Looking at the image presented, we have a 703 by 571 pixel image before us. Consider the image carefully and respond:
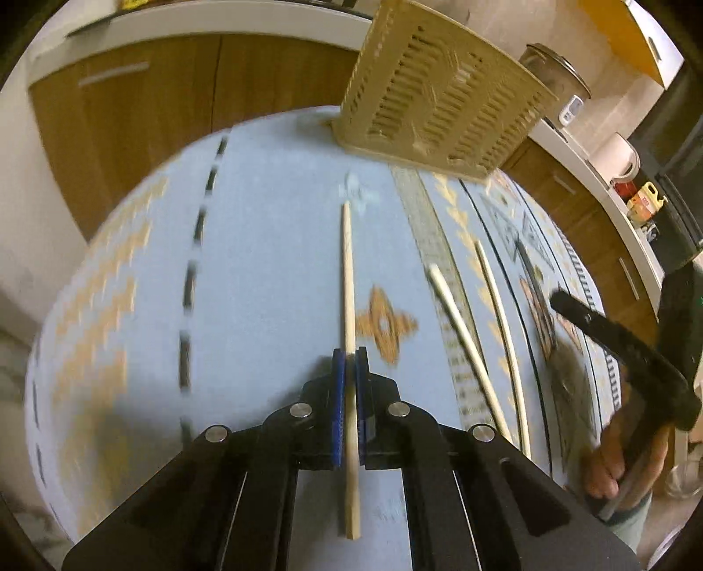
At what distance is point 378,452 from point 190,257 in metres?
0.149

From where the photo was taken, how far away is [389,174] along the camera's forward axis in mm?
239

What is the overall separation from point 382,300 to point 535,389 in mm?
155

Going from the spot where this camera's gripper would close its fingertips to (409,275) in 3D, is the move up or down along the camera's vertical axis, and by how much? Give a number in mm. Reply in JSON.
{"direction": "up", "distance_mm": 46}

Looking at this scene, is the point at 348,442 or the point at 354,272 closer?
the point at 348,442

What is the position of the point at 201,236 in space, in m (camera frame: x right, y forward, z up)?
(-0.097, 0.154, 0.035)

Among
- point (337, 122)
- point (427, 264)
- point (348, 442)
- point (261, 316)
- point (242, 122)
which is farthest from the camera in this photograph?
point (242, 122)

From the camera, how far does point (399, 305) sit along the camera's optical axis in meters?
0.175

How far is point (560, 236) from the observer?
32.9 cm

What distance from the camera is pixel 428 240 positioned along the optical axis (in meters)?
0.212

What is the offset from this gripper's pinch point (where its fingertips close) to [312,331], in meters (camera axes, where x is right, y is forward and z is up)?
(-0.022, 0.019, 0.012)

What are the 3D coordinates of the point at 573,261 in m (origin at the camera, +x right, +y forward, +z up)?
(0.341, 0.309, 0.046)

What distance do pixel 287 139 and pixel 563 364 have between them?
352 millimetres

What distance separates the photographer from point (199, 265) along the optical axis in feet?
0.476

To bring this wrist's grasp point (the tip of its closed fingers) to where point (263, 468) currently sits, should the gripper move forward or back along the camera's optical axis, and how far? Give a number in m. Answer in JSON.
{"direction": "back", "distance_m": 0.078}

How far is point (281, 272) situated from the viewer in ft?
0.526

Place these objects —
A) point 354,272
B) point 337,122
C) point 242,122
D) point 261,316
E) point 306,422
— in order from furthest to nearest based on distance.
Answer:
1. point 242,122
2. point 337,122
3. point 354,272
4. point 261,316
5. point 306,422

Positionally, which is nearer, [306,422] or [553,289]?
[306,422]

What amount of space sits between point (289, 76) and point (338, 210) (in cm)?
27.0

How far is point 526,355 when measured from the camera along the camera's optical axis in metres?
0.191

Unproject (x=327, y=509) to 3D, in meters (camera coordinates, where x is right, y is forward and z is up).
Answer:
(-0.012, 0.105, -0.112)

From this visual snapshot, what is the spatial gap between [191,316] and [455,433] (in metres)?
0.138

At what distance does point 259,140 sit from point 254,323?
0.177m

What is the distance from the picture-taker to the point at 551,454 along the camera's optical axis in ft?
0.501

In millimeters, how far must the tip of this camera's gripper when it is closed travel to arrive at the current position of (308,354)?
26

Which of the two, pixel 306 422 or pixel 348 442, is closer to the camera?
pixel 306 422

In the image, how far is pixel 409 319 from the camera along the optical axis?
17.2cm
